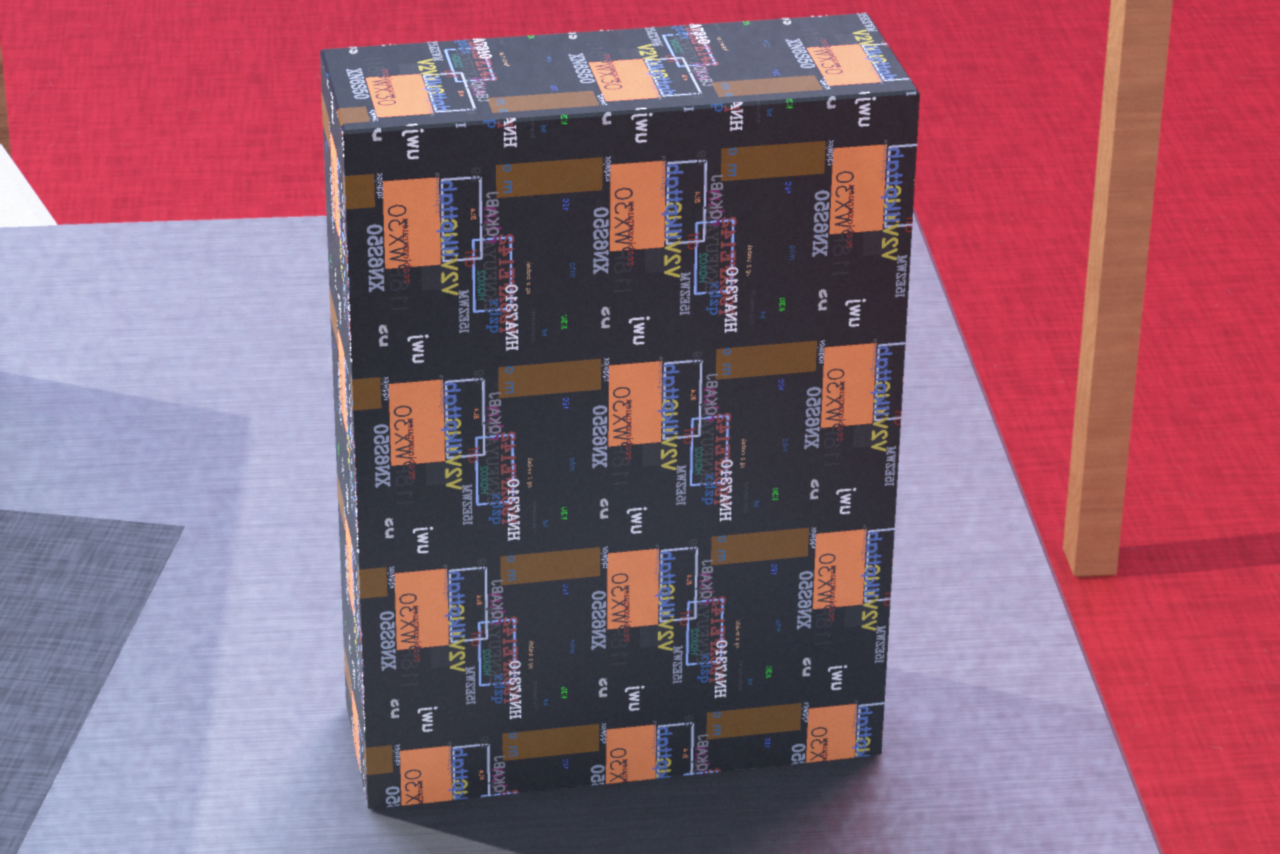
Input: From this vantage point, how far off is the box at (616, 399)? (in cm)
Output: Approximately 91.1 cm
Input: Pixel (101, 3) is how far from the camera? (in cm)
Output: Approximately 343.6 cm
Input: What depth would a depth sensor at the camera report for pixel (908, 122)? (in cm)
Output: Approximately 88.6 cm
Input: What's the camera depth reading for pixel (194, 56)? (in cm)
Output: Approximately 332.0 cm
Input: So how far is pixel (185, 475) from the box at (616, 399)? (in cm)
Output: Approximately 26.4 cm
